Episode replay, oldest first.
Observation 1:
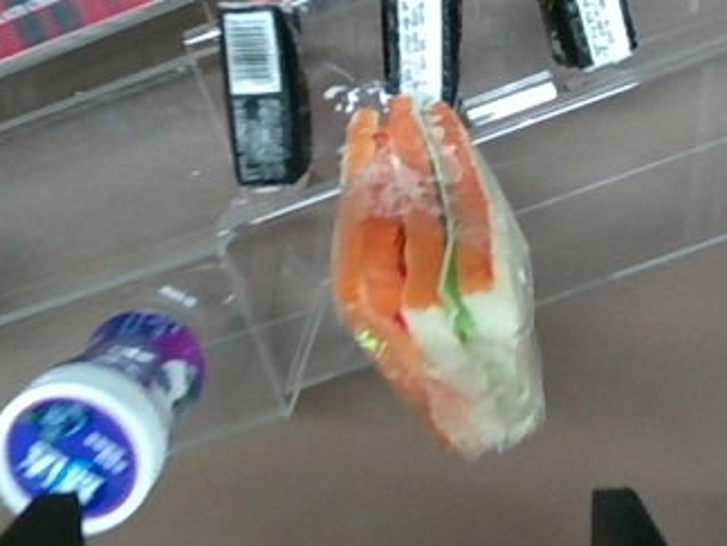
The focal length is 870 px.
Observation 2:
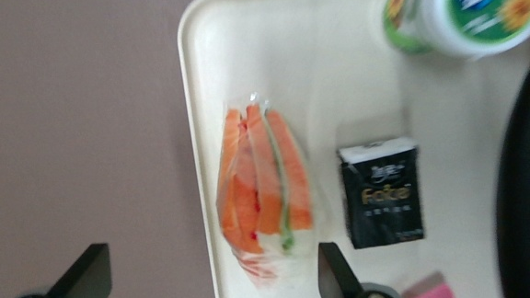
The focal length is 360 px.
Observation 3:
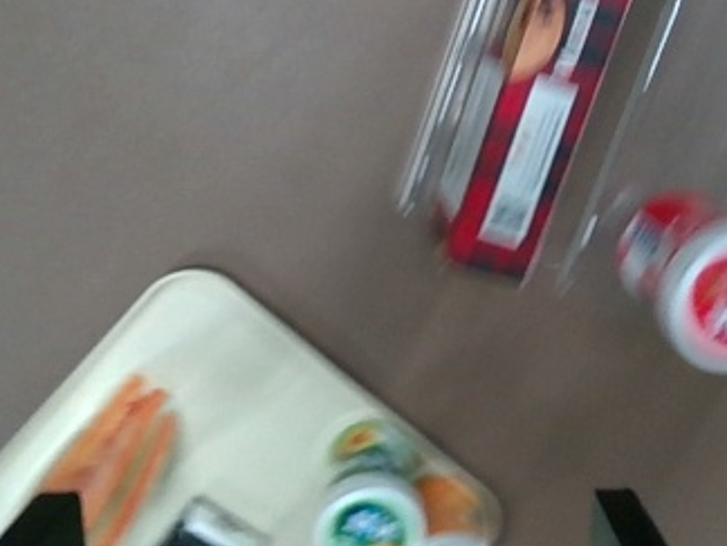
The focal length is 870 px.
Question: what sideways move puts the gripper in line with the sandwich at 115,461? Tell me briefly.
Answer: Roughly 16.3 centimetres left for the sandwich at 115,461.

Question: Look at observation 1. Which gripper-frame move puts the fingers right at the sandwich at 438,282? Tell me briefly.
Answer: The sandwich at 438,282 is 2.0 centimetres right, 1.7 centimetres up and 10.1 centimetres forward.

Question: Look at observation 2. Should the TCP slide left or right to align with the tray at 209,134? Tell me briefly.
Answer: Left, as far as I can tell.

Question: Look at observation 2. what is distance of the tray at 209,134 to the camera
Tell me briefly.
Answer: I'd say 27.2 centimetres.

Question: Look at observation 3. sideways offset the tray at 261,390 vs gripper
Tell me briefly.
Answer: Looks like 7.6 centimetres left.

